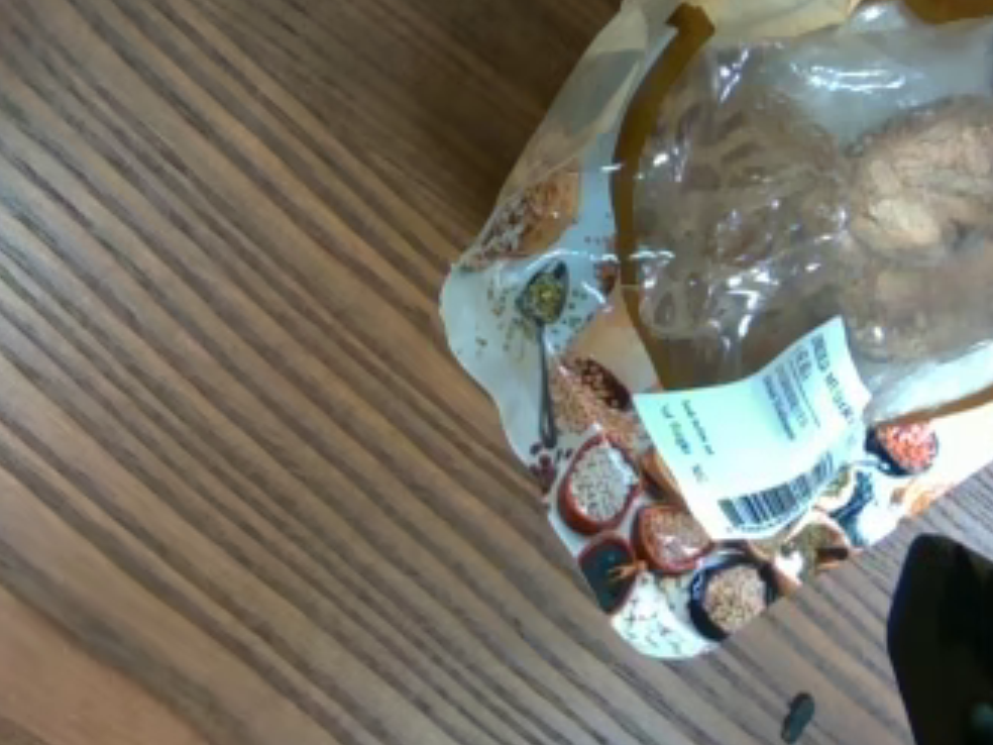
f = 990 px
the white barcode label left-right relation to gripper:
Right
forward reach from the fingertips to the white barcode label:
2.8 inches
